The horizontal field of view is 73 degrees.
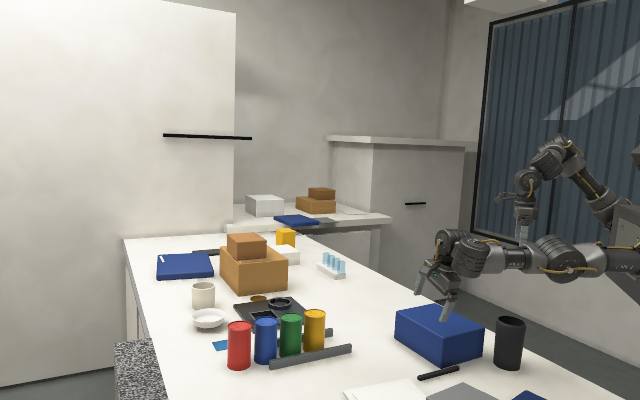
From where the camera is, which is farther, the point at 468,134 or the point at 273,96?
the point at 468,134

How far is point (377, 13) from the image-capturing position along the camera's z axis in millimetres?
4089

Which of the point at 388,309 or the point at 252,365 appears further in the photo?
the point at 388,309

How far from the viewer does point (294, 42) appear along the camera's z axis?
3757 mm

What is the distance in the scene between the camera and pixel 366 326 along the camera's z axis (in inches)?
60.86

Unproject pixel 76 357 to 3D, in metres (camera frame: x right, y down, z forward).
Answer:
(-1.449, 0.937, 2.588)

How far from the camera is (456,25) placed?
14.433 ft

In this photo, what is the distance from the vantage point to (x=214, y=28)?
267.3 centimetres

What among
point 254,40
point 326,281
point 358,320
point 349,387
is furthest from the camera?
point 254,40

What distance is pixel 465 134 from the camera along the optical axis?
433.3cm

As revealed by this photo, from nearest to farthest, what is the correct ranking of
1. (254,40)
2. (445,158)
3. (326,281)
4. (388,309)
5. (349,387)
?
1. (349,387)
2. (388,309)
3. (326,281)
4. (254,40)
5. (445,158)

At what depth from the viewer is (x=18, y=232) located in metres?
2.36

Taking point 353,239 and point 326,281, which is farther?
point 353,239

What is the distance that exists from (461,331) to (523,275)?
2.84m

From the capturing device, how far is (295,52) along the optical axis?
3775mm

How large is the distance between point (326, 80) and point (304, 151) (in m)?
0.68

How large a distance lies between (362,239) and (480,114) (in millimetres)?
1851

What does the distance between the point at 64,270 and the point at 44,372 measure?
61.2 centimetres

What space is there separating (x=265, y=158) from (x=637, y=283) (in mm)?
2921

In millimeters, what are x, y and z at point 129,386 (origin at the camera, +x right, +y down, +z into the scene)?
(-313, 306, 714)

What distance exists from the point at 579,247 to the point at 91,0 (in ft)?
8.45

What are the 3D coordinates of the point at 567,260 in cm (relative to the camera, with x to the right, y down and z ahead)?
(61.0, 14.9, 107.2)

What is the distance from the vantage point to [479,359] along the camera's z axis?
4.410 feet
